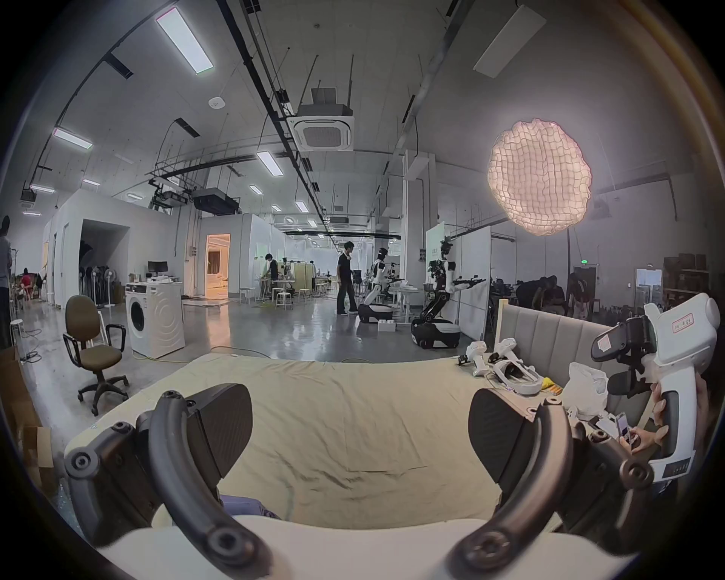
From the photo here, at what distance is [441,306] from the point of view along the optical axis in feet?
9.591

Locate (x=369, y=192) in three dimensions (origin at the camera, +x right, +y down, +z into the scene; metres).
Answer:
(0.241, -3.996, 8.118)

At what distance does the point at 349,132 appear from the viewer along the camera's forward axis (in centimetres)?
276.4

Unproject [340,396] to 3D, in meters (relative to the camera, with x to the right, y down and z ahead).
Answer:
(-0.097, 0.442, 0.820)

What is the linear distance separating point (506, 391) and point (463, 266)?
10.090 feet

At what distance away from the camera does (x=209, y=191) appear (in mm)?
4868

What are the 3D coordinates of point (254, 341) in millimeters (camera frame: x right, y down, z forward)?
(-1572, 738, 2796)

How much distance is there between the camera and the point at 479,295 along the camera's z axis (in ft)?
9.612

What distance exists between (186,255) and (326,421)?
789.9 cm

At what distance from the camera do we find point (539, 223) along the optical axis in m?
1.131

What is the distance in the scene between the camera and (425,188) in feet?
20.199

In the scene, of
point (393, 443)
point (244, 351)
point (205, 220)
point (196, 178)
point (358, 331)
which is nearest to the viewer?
point (393, 443)

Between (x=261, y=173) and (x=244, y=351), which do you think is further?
(x=261, y=173)

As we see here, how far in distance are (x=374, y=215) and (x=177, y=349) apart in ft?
25.325

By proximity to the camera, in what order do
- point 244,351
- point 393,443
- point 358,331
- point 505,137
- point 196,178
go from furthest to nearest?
point 196,178 > point 358,331 > point 244,351 > point 505,137 > point 393,443

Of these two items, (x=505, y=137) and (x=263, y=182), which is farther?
(x=263, y=182)

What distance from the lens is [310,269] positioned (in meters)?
7.179

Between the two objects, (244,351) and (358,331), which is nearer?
(244,351)

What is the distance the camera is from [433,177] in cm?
613.3

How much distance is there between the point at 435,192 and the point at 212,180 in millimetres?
7827

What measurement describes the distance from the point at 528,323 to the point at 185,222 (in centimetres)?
873.0

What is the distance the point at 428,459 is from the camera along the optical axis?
46.5 cm

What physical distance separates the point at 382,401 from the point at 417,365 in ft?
1.478
